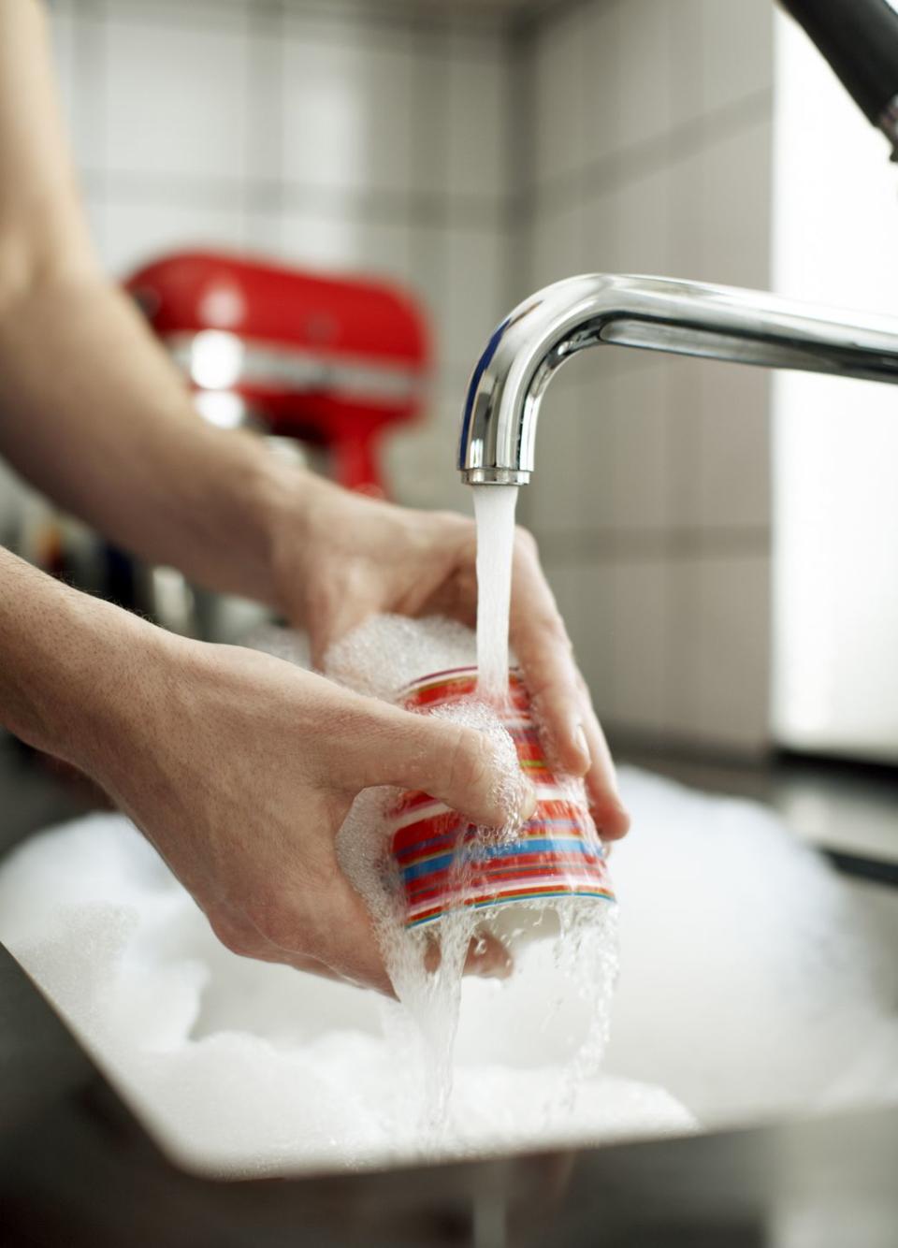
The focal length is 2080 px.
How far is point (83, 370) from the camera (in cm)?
114.9
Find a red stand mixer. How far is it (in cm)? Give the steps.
Location: (291, 351)
Opposite edges: (131, 279), (421, 408)
Size in pixels = sqrt((421 - 131)**2 + (408 - 279)**2) = 317 px
Actual size ~ 32.4 cm
Depth = focal length * actual size / size in pixels = 2080 * 32.4 / 317 = 212.6 cm
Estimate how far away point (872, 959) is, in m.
1.06
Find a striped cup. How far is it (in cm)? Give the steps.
Location: (485, 860)
Opposite edges: (430, 675), (523, 900)
Size in pixels = sqrt((523 - 430)**2 + (900 - 675)**2) = 243 px
Actual size ~ 8.6 cm
Depth = focal length * actual size / size in pixels = 2080 * 8.6 / 243 = 73.6 cm
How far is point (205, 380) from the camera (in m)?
2.05
